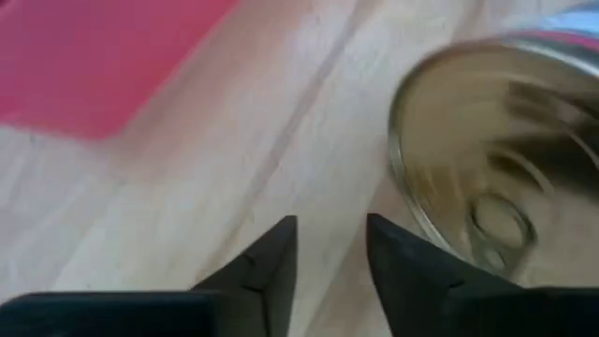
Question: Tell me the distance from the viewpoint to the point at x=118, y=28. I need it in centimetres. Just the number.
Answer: 12.5

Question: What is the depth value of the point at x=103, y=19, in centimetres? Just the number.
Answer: 12.4

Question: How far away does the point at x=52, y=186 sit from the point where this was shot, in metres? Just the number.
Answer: 0.118

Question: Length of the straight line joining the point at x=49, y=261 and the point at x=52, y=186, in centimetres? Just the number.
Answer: 2.9

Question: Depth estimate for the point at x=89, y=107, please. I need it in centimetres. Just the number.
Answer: 12.0

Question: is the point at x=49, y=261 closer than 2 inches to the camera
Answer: no

